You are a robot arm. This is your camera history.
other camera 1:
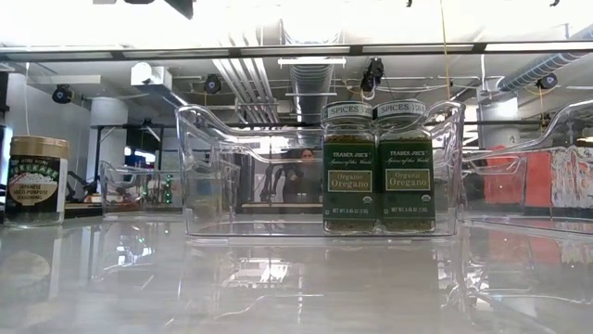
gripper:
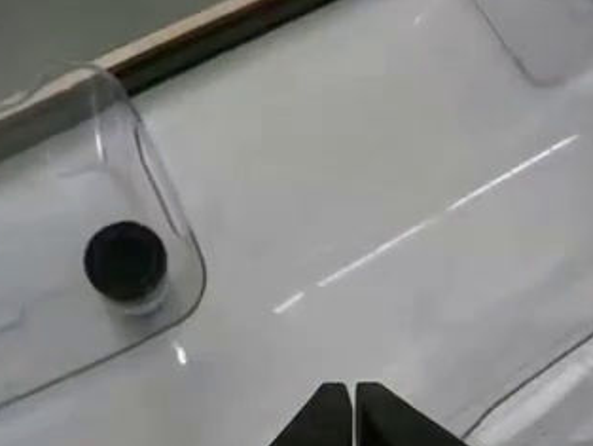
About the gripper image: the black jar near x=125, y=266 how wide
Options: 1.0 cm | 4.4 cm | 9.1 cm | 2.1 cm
4.4 cm
